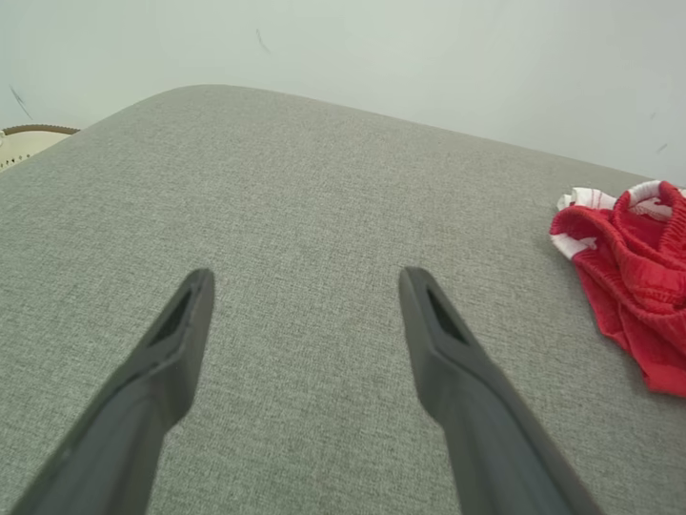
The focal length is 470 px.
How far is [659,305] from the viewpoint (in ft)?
0.742

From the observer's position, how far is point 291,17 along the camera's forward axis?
23.58 inches

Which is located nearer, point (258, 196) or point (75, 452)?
point (75, 452)

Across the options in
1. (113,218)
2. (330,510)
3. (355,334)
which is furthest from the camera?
(113,218)

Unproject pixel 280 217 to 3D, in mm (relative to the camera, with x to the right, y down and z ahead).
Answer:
(-39, -24, 278)

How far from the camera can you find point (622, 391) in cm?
21.9

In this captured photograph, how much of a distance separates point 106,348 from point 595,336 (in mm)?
237

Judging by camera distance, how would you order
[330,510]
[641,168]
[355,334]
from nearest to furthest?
[330,510], [355,334], [641,168]

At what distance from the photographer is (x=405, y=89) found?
2.036 ft

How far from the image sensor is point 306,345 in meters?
0.212

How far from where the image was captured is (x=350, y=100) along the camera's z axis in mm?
639

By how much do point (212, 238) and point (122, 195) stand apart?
74 mm

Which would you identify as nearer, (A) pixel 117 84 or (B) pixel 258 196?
(B) pixel 258 196

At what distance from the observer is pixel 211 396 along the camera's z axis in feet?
0.613

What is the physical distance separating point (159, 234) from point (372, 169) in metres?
0.165

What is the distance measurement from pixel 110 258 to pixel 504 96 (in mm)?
537

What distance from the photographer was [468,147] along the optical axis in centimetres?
42.7

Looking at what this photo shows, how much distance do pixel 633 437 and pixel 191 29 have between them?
0.667 metres

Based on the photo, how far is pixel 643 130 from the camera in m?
0.601

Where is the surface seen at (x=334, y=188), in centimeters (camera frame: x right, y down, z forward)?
(-0.7, -4.7, 31.4)

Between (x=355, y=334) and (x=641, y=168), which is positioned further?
(x=641, y=168)

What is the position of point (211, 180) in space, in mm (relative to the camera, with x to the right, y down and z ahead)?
(-89, -52, 302)

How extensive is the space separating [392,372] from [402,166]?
194 millimetres
